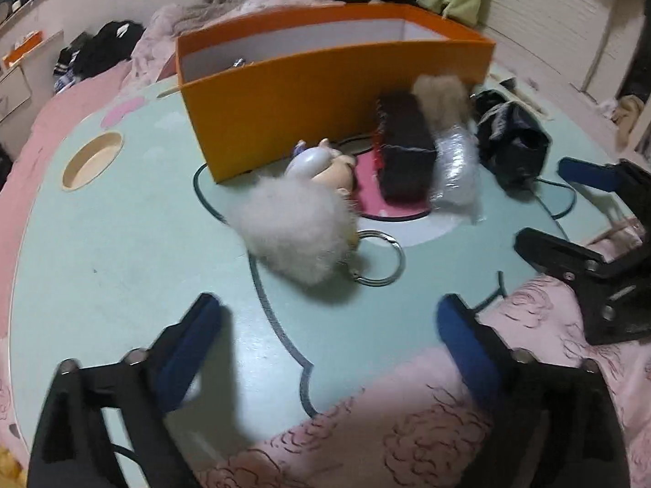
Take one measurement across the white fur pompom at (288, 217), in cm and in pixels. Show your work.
Real span ≈ 4.3 cm
Opposite edges: (252, 189), (341, 259)
Span in the image = sqrt((341 - 252)^2 + (259 - 189)^2) = 113 px
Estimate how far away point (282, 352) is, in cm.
10.7
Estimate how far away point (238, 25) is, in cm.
18.5
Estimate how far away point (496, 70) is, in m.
0.289
